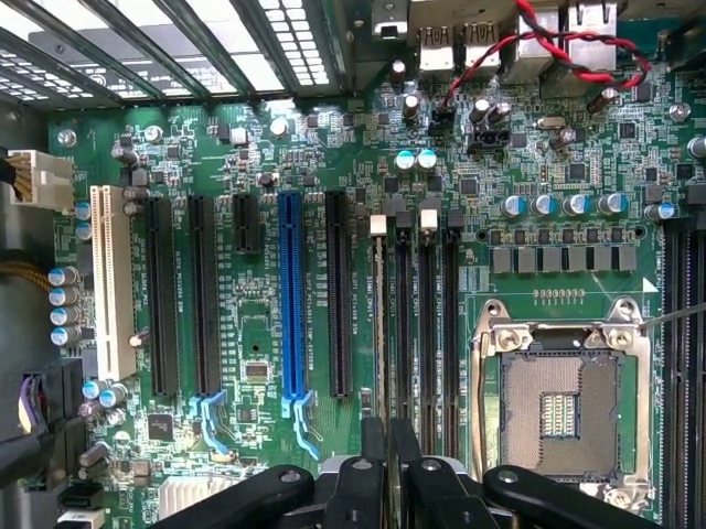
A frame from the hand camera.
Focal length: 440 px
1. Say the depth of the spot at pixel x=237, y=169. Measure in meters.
about 0.197 m
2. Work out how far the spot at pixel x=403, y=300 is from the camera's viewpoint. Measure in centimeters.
about 19.3 cm
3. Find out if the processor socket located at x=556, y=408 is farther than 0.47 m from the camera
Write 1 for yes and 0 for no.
0
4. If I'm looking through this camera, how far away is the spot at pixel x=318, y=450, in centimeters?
about 19.6 cm
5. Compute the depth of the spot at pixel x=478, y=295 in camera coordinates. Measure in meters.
about 0.191 m
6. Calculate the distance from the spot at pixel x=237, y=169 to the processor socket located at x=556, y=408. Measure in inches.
about 7.0 in
